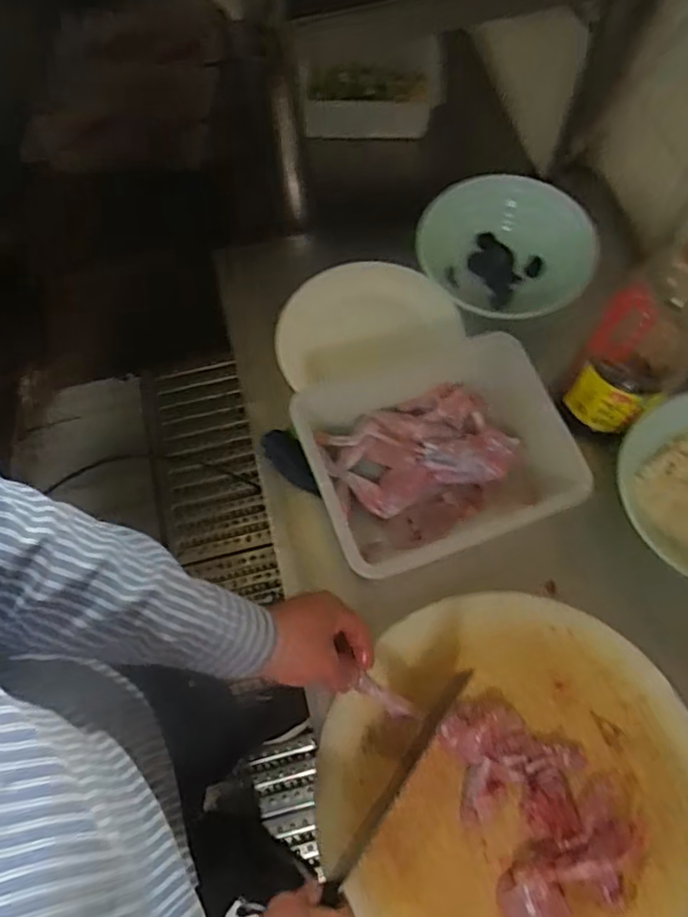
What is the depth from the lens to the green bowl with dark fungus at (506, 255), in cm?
82.6
